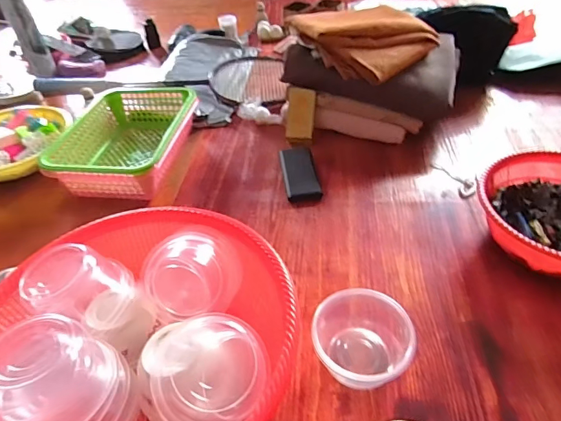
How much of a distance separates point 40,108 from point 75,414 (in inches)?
29.76

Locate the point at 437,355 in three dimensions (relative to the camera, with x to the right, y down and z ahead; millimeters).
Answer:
(196, 181, 512)

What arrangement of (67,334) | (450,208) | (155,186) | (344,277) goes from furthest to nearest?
(155,186) > (450,208) > (344,277) > (67,334)

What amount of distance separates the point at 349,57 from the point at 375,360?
1.785 feet

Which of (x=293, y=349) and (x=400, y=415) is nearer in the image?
(x=293, y=349)

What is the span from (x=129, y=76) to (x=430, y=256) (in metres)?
0.902

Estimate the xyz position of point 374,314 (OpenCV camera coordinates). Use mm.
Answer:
(127, 140, 557)

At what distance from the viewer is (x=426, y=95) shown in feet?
2.571

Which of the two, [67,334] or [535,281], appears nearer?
[67,334]

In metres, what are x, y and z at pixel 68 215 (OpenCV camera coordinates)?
(-0.381, 0.010, 0.740)

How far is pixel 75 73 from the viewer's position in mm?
1173

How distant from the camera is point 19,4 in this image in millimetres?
1051

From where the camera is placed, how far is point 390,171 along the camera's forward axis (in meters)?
0.781

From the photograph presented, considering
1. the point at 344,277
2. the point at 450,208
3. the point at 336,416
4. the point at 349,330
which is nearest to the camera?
the point at 336,416

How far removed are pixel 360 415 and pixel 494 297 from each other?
0.253m

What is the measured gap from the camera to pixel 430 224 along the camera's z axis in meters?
0.669

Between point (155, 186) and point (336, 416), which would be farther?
point (155, 186)

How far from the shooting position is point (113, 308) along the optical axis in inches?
19.04

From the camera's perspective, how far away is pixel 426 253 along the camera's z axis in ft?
2.068

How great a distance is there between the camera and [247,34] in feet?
4.271

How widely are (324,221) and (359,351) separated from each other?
237 mm

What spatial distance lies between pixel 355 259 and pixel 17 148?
0.698m

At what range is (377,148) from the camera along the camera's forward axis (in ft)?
2.731
